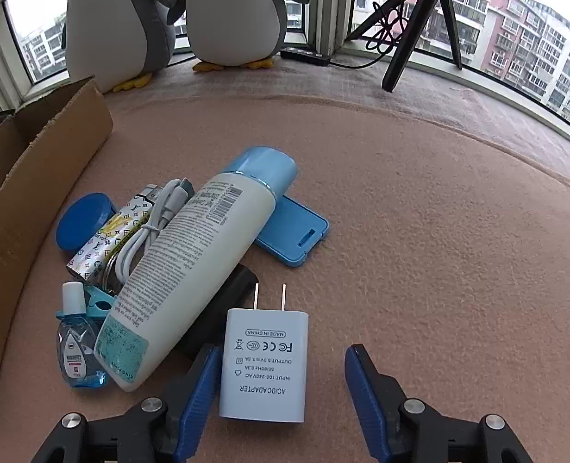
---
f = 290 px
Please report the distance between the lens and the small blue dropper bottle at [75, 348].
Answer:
About 10.4 centimetres
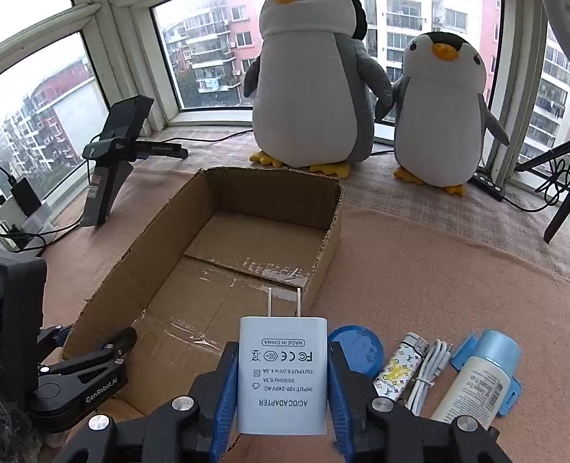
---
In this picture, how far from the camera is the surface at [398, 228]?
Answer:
About 30.4 centimetres
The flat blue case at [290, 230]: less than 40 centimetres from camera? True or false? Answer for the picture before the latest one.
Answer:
True
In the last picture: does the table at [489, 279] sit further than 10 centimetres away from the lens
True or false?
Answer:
True
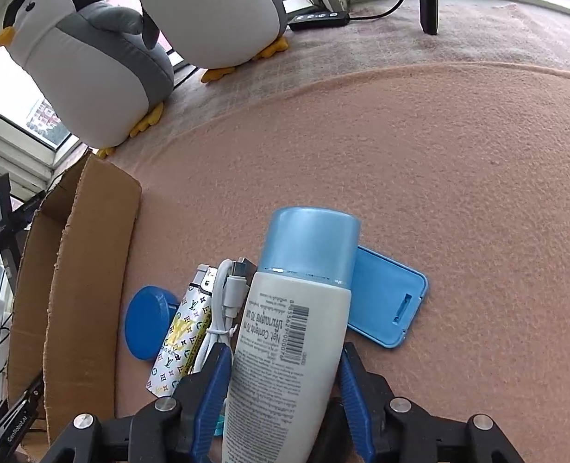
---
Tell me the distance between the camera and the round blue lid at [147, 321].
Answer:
About 16.0 centimetres
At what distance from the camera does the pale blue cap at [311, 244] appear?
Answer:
About 10.6 centimetres
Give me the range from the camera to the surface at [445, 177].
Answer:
About 13.2 centimetres
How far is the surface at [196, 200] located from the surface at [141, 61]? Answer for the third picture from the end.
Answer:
About 30.6 centimetres
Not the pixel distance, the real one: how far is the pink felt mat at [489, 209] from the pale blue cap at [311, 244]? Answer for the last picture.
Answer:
About 9.3 centimetres
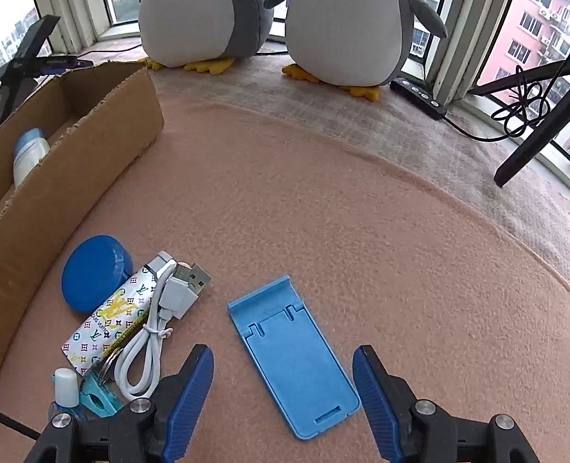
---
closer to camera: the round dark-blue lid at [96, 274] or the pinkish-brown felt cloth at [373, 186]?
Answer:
The round dark-blue lid
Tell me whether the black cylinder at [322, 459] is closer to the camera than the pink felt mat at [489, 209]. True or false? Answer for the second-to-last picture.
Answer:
True
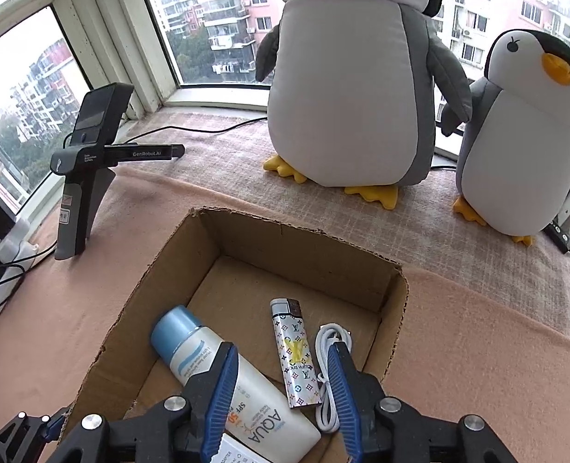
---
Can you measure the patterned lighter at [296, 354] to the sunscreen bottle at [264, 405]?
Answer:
About 4.1 centimetres
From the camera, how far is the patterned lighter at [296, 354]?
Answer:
About 17.8 centimetres
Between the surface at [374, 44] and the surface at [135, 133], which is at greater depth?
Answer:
The surface at [135, 133]
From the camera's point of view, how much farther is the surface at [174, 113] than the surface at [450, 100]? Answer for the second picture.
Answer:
About 34.3 centimetres
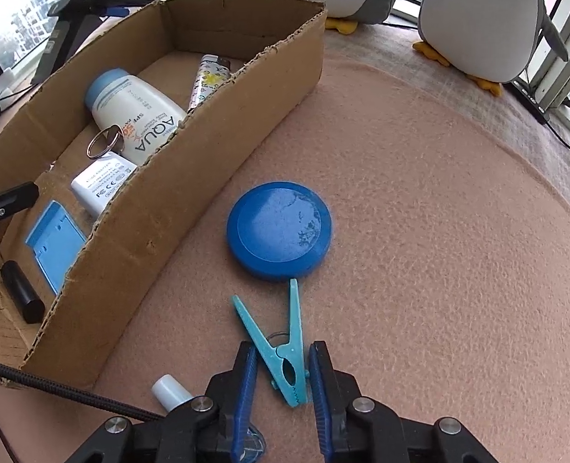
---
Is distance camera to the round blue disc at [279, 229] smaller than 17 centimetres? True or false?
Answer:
True
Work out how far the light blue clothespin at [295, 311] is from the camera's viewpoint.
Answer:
About 12.1 centimetres
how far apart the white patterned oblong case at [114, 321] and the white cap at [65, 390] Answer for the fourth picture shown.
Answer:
About 4.6 centimetres
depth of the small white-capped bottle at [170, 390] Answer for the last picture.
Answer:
About 10.2 centimetres
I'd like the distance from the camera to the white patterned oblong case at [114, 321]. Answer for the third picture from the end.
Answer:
About 11.9 centimetres
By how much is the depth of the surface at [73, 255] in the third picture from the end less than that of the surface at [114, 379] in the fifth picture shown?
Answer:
2.2 centimetres
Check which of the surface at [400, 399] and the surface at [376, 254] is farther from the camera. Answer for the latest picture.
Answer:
The surface at [376, 254]
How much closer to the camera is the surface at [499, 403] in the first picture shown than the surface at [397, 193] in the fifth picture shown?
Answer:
17.7 centimetres
